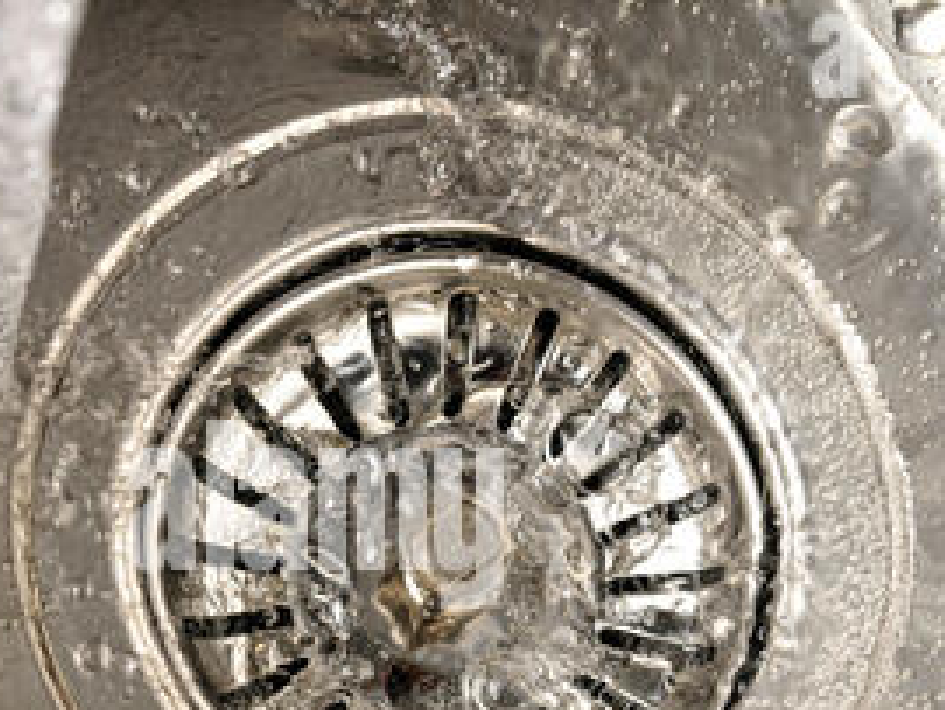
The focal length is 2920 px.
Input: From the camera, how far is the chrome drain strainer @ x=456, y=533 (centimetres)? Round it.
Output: 37 cm
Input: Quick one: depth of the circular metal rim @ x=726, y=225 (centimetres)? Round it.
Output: 36 cm
